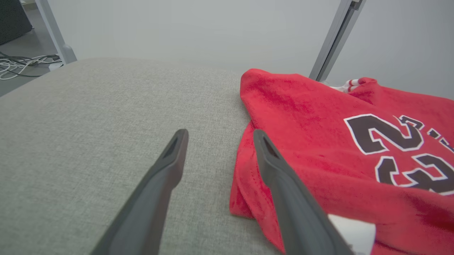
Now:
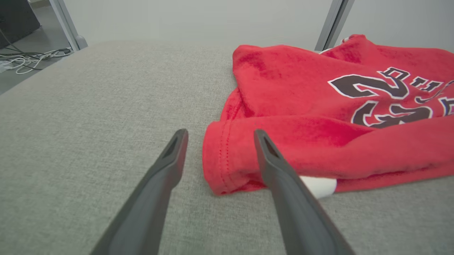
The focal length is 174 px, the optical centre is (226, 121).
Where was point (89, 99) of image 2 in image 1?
[43, 147]
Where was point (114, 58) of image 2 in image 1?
[87, 85]
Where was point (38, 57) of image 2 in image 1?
[24, 62]
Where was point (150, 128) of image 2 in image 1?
[107, 200]
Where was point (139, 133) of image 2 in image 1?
[91, 208]
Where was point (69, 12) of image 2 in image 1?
[56, 20]
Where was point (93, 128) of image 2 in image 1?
[36, 196]
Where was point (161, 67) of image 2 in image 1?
[138, 101]
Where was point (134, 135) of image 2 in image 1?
[85, 212]
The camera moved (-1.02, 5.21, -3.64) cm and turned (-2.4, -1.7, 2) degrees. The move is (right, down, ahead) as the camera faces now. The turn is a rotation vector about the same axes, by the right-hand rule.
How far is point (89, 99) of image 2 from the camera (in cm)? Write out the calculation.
Same point in image 1: (43, 147)
Lens distortion: too large to triangulate
Depth by eye ≈ 20.6 cm
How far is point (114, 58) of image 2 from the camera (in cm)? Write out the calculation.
Same point in image 1: (87, 85)
Lens distortion: small
Corrected for the turn = (87, 85) rotated by (2.4, 1.7, -2) degrees = (93, 83)
Shift in y = 83 − 58 = 25 px
Pixels from centre = 83 − 121 = -38 px
Depth = (focal length × move down − pixels from centre × move ahead) ÷ shift = (174 × 5.21 − (-38) × (-3.64)) ÷ 25 = (906.54 − 138.32) ÷ 25 = 768.22 ÷ 25 = 30.7 cm
